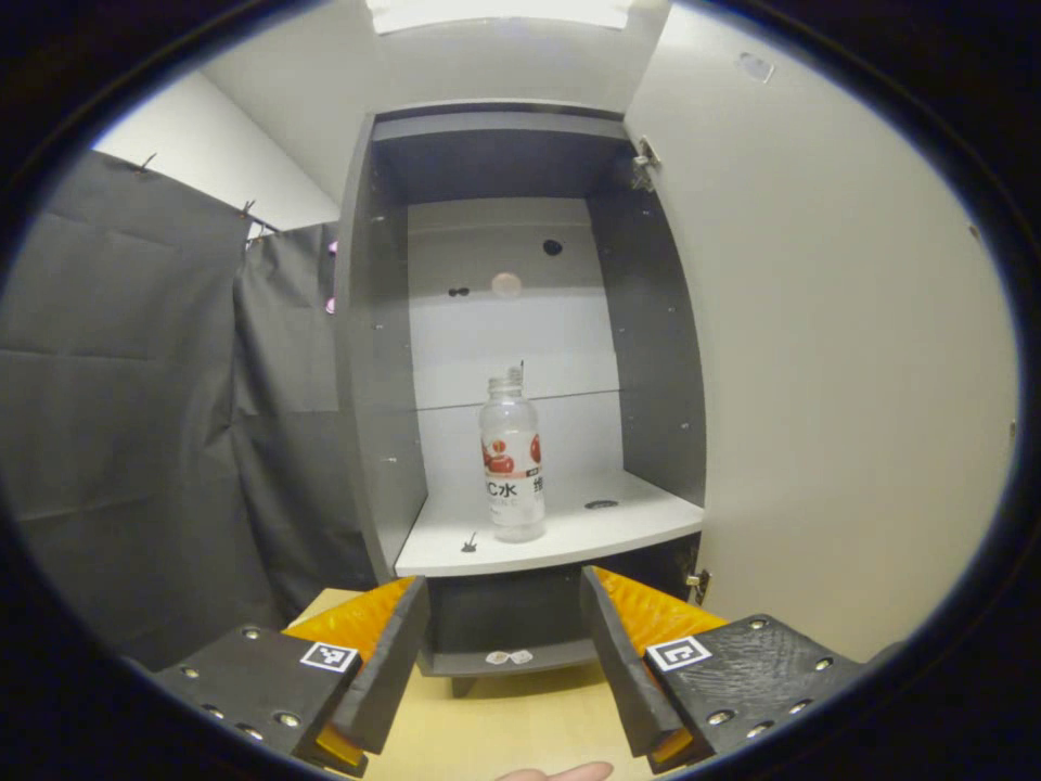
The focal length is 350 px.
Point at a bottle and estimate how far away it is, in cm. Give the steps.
Location: (511, 446)
Edge pixels: (484, 457), (540, 452)
Apparent size = sqrt((540 - 484)^2 + (457 - 452)^2) = 56 px
True size: about 6.1 cm
Depth = focal length * true size / apparent size = 350 * 6.1 / 56 = 38.1 cm
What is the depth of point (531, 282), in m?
0.645
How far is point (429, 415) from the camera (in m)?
0.627
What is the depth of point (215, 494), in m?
0.724
